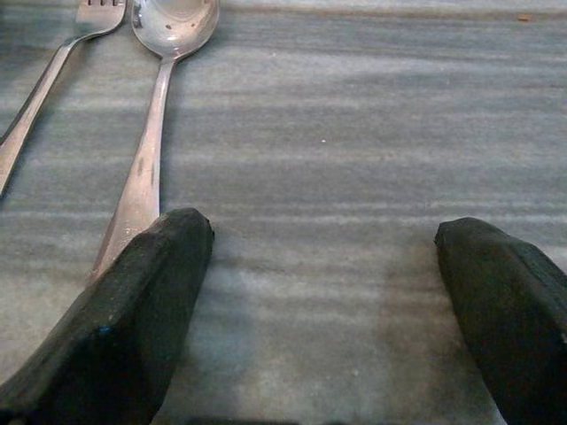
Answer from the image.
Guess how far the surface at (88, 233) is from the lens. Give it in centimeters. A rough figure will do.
Around 10 cm.
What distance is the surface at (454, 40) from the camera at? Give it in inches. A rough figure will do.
Roughly 6 in from the viewpoint.
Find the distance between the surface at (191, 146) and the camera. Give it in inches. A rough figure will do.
Somewhere near 5 in.
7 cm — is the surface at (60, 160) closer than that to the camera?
No
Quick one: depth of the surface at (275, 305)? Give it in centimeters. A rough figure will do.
9 cm, roughly.
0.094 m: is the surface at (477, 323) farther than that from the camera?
No
